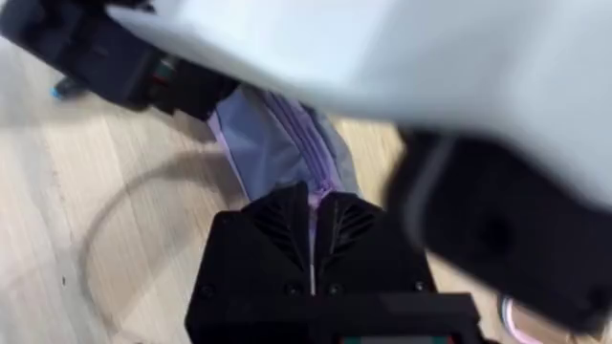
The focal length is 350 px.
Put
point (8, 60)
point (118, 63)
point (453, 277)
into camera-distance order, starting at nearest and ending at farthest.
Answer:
point (118, 63) → point (8, 60) → point (453, 277)

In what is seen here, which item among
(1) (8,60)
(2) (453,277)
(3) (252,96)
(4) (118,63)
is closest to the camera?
(4) (118,63)

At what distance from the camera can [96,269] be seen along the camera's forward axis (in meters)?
0.29

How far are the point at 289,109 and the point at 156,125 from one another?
13.7 centimetres

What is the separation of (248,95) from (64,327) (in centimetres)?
24.4

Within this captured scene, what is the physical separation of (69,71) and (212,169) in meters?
0.19

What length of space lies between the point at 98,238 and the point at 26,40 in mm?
207

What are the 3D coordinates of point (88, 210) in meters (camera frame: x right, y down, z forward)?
(-0.182, 0.036, 0.286)

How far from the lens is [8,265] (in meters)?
0.27

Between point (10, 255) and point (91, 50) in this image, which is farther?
point (10, 255)

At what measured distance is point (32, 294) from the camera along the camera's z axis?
0.911 ft

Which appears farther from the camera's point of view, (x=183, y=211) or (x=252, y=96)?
(x=183, y=211)

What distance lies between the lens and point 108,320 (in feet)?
0.96

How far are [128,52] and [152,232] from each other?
21.5cm

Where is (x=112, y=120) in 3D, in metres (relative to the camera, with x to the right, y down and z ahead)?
(-0.164, -0.038, 0.289)

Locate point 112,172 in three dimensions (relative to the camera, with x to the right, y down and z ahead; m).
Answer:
(-0.164, 0.004, 0.290)

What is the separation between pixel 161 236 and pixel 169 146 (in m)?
0.08

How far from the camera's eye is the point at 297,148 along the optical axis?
22.7 centimetres

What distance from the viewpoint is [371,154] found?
1.132 feet

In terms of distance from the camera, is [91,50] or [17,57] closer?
[91,50]

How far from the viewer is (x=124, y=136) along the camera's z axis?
11.49 inches

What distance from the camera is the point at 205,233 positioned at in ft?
1.01

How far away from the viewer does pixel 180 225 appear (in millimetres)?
304
